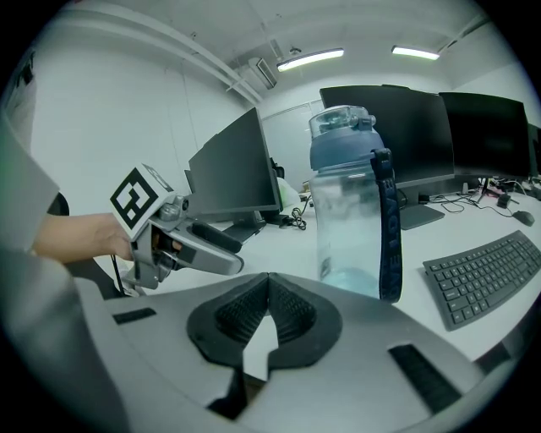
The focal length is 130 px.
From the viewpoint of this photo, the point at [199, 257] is one hundred twenty-eight millimetres away.
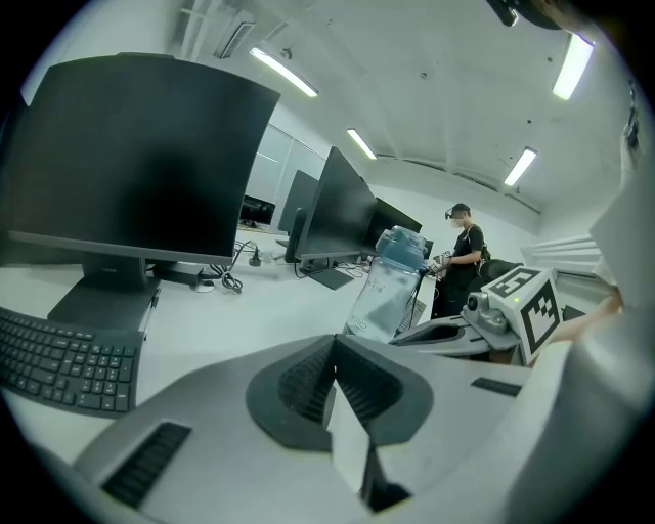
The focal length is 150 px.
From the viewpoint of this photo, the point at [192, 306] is two hundred fifty millimetres away.
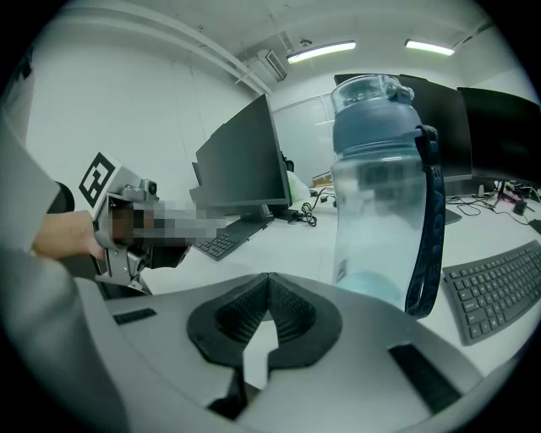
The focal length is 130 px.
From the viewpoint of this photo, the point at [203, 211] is nine hundred thirty-three millimetres away.
